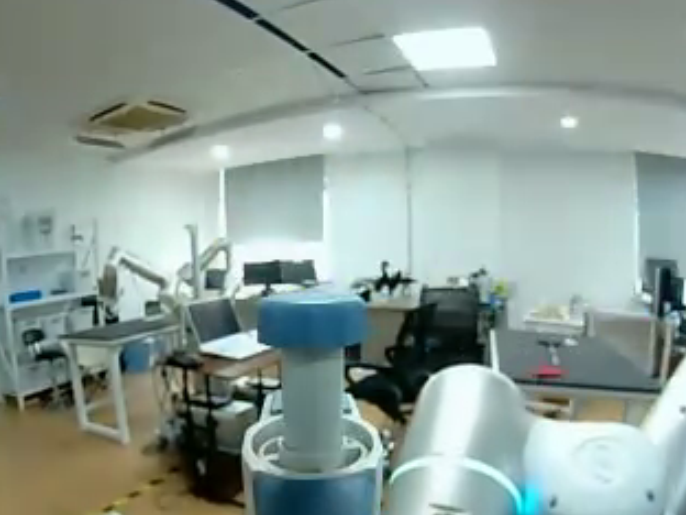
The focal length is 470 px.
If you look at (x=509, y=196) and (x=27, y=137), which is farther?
(x=509, y=196)

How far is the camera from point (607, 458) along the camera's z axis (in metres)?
0.259

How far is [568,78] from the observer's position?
10.413ft

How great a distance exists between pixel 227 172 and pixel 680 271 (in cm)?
591.9

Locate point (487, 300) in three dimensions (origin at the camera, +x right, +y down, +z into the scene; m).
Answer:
(1.258, 0.334, 3.954)

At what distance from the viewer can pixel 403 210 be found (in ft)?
18.071

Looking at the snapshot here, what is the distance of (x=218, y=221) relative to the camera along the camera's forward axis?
21.996 feet

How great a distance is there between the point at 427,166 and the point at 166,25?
3.535 metres

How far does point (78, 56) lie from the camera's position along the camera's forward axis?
2.497 metres

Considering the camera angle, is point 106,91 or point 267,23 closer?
point 267,23

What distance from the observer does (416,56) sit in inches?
118.13

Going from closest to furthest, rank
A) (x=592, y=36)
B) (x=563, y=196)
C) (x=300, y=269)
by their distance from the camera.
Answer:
(x=592, y=36), (x=563, y=196), (x=300, y=269)

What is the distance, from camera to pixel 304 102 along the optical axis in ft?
13.434

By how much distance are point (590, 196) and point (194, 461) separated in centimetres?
464.1

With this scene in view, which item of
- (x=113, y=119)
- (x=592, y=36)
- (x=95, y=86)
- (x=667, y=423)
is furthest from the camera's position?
(x=113, y=119)

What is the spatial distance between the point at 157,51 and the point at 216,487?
2.740 metres

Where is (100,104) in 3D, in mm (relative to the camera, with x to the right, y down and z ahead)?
(-1971, -1417, 3449)

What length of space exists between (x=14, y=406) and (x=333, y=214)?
422.5 cm

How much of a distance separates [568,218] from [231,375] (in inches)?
165.71

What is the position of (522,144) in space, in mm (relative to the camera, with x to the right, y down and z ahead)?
(1985, -1359, 4912)

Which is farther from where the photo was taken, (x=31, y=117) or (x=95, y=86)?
(x=31, y=117)

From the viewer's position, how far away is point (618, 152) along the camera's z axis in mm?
4515

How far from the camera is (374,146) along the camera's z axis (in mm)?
5500
